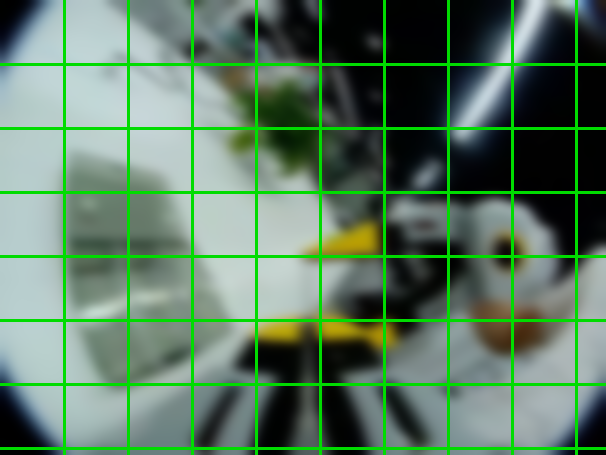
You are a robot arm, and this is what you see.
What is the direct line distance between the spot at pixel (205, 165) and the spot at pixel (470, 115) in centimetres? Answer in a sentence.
The distance separating the spot at pixel (205, 165) and the spot at pixel (470, 115) is roughly 277.4 centimetres.
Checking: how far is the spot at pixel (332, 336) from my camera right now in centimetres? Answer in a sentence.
The estimated depth of the spot at pixel (332, 336) from the camera is 8.1 centimetres.
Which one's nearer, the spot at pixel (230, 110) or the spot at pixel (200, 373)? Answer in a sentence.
Measured from the camera, the closer of the spot at pixel (230, 110) and the spot at pixel (200, 373) is the spot at pixel (200, 373).
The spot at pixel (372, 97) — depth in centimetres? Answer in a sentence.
The spot at pixel (372, 97) sits 405.3 centimetres from the camera.
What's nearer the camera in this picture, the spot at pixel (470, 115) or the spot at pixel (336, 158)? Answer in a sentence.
Comparing the spot at pixel (470, 115) with the spot at pixel (336, 158), the nearer to the camera is the spot at pixel (470, 115).
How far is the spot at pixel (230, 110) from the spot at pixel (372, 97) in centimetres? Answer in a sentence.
The spot at pixel (230, 110) and the spot at pixel (372, 97) are 439.8 centimetres apart.
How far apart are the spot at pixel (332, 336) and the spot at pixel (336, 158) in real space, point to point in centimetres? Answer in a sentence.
The distance of the spot at pixel (332, 336) from the spot at pixel (336, 158) is about 569.0 centimetres.
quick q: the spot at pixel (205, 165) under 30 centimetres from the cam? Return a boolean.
false
